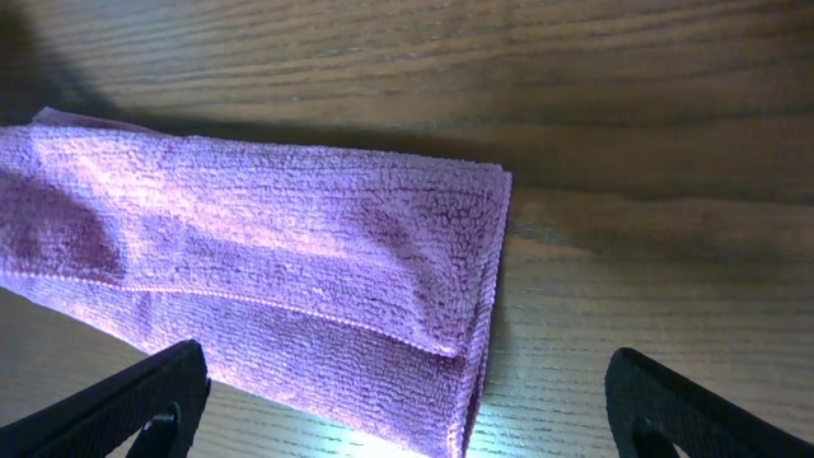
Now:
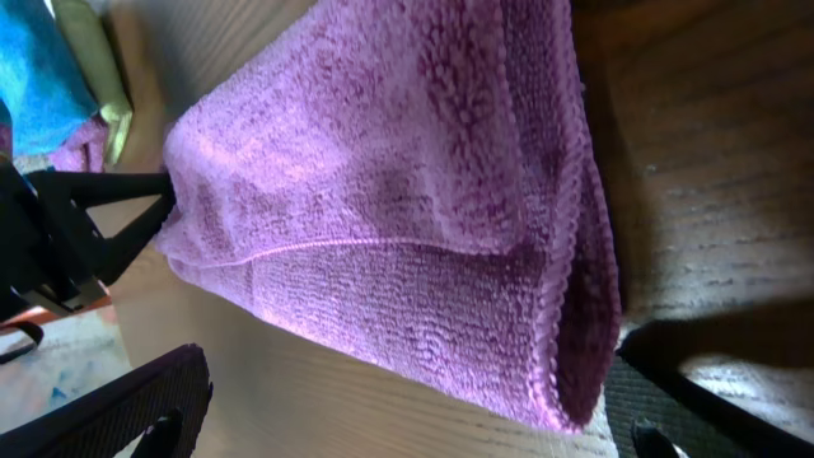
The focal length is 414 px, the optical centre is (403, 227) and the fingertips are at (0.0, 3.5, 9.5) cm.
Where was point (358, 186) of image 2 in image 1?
[335, 276]
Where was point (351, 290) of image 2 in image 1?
[307, 350]
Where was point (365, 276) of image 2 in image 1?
[323, 343]
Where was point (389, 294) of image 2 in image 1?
[348, 361]
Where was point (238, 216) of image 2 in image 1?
[154, 246]
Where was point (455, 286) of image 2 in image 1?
[406, 366]
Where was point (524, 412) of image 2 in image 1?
[437, 449]
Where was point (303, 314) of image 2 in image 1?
[236, 359]
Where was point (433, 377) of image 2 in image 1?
[374, 423]
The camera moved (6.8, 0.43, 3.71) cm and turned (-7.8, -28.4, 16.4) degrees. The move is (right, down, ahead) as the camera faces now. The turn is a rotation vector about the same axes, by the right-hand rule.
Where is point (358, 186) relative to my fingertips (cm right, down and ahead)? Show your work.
Same point in image 1: (335, 276)
Lens distortion: small
Without the rotation = (335, 276) rotated by (7.8, 28.4, -16.4) degrees = (553, 207)
Disparity in x = 553 - 358 = 195 px
Pixels from centre = 553 - 403 = 150 px
Depth = (focal length * move right - pixels from centre * move ahead) / disparity = (414 * 6.8 - 150 * 3.71) / 195 = (2815.2 - 556.5) / 195 = 2258.7 / 195 = 11.6 cm
Right of the camera = (x - centre x) * depth / focal length = (358 - 403) * 11.6 / 414 = -1.3 cm
Down from the camera = (y - centre y) * depth / focal length = (186 - 227) * 11.6 / 414 = -1.1 cm
From the fingertips = (right, down, depth) - fingertips = (-1.3, -1.1, 11.6) - (0.0, 3.5, 9.5) = (-1.3, -4.6, 2.1) cm
Between the fingers? no
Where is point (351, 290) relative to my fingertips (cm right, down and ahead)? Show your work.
Same point in image 1: (307, 350)
Lens distortion: small
Without the rotation = (307, 350) rotated by (7.8, 28.4, -16.4) degrees = (545, 285)
Disparity in x = 545 - 351 = 194 px
Pixels from centre = 545 - 403 = 142 px
Depth = (focal length * move right - pixels from centre * move ahead) / disparity = (414 * 6.8 - 142 * 3.71) / 194 = (2815.2 - 526.82) / 194 = 2288.38 / 194 = 11.8 cm
Right of the camera = (x - centre x) * depth / focal length = (351 - 403) * 11.8 / 414 = -1.5 cm
Down from the camera = (y - centre y) * depth / focal length = (290 - 227) * 11.8 / 414 = 1.8 cm
From the fingertips = (right, down, depth) - fingertips = (-1.5, 1.8, 11.8) - (0.0, 3.5, 9.5) = (-1.5, -1.7, 2.3) cm
Between the fingers? no
